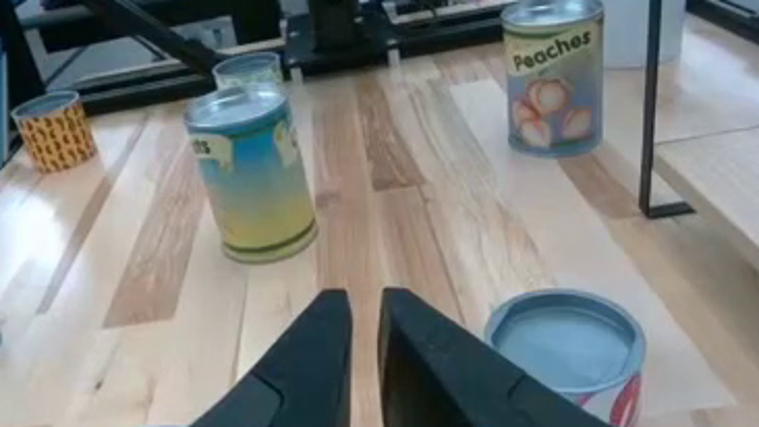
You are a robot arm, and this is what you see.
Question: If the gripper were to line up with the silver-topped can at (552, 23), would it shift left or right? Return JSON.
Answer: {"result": "right"}

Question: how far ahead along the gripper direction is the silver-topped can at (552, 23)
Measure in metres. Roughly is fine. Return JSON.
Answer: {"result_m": 0.36}

